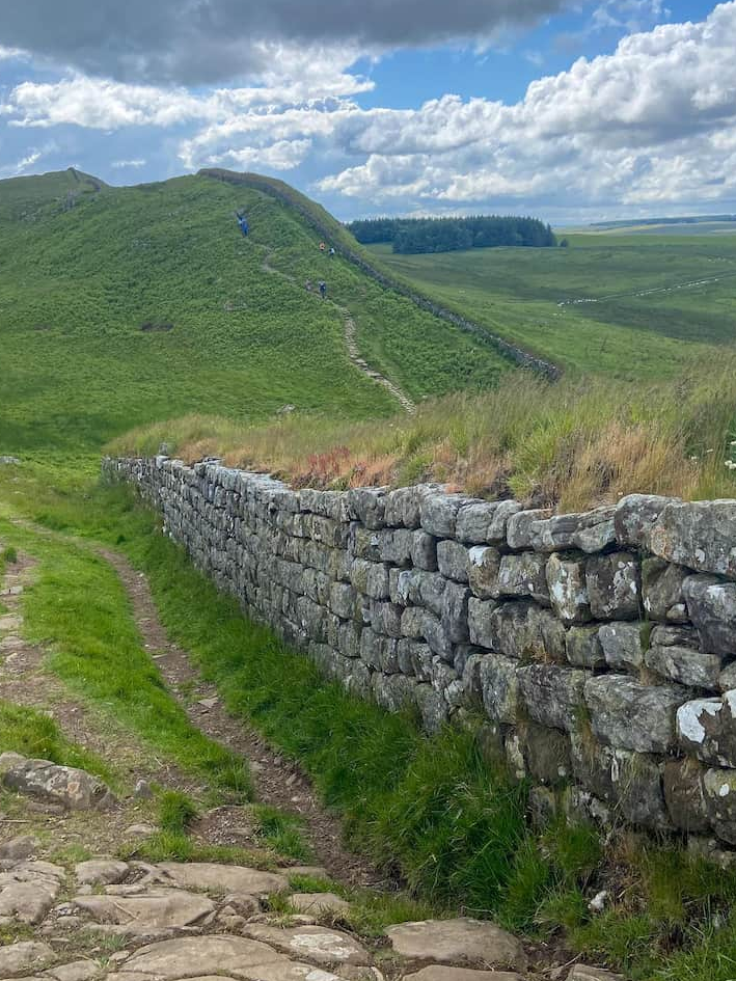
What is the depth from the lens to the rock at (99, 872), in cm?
593.0
